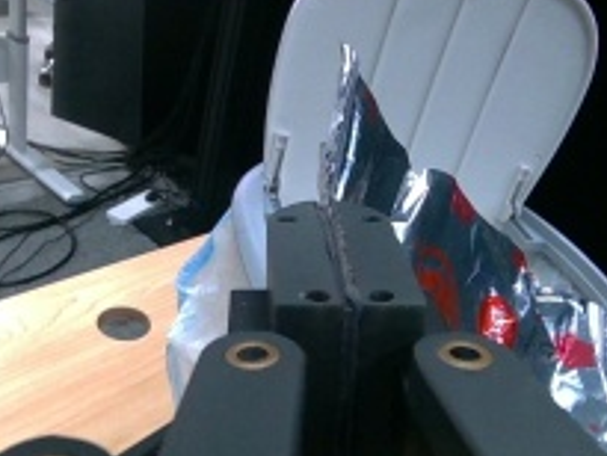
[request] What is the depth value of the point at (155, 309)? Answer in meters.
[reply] 0.620 m
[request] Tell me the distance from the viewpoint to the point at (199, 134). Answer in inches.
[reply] 77.9 in
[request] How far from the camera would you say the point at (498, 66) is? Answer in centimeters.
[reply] 33.4 cm
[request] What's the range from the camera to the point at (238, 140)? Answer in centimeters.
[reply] 181.2 cm
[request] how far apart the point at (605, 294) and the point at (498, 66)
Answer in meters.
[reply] 0.125 m
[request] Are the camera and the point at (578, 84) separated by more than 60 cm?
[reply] no
